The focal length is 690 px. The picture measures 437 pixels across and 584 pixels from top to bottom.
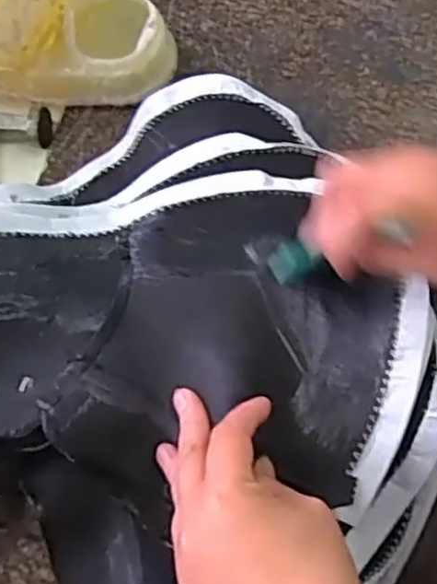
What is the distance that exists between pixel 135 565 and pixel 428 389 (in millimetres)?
193

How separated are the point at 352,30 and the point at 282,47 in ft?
0.190

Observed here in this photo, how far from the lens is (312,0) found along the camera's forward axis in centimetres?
53.1

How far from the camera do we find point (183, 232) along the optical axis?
451 millimetres

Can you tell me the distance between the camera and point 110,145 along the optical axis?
507mm

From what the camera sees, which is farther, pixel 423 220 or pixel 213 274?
pixel 213 274

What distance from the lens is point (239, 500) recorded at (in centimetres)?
32.7

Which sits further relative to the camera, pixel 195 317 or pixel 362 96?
pixel 362 96

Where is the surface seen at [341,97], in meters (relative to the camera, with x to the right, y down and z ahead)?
(0.094, -0.148, 0.504)

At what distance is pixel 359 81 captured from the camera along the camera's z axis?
506 millimetres

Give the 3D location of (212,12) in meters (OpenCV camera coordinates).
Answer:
(-0.005, -0.229, 0.534)

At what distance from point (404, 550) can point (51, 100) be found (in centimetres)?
38.4

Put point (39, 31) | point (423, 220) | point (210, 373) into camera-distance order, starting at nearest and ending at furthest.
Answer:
point (423, 220) → point (210, 373) → point (39, 31)

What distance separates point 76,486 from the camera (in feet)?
1.367

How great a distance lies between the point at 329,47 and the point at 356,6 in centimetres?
4.6

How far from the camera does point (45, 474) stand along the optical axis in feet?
1.354

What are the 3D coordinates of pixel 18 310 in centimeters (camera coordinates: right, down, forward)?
(-11.7, 0.9, 41.4)

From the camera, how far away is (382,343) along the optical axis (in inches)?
16.42

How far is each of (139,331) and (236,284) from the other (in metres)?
0.068

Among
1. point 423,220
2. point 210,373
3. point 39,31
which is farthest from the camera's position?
point 39,31

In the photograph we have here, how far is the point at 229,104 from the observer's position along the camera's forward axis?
17.80 inches

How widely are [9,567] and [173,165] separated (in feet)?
0.859

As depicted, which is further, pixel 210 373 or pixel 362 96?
pixel 362 96
